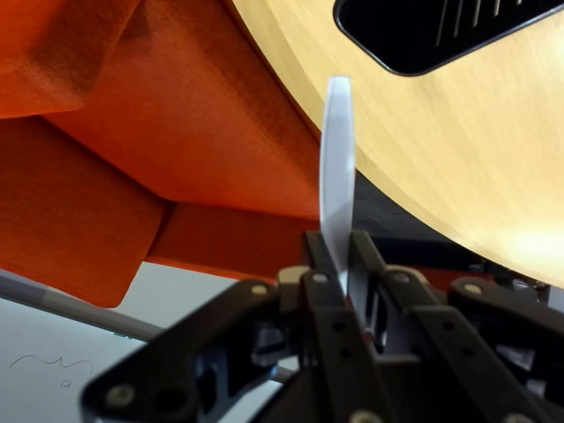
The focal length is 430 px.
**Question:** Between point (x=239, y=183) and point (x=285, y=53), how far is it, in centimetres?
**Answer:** Around 58.9 cm.

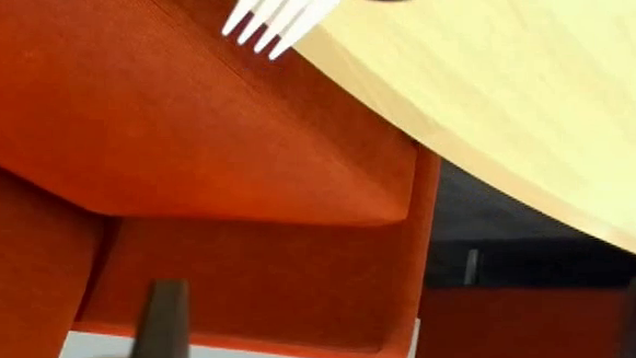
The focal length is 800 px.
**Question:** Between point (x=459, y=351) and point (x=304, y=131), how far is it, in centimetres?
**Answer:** Around 147.8 cm.

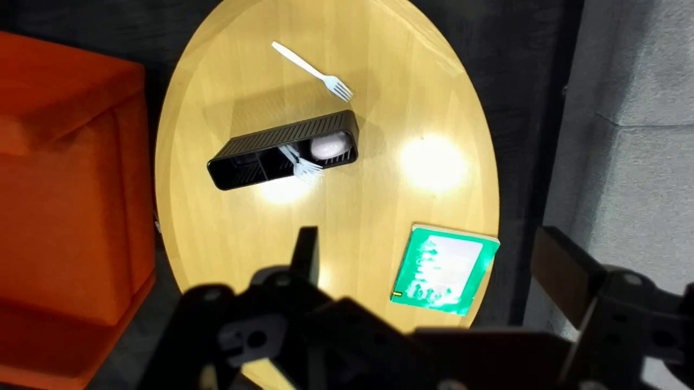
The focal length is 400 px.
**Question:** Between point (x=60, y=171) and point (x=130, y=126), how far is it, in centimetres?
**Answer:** Around 21.6 cm.

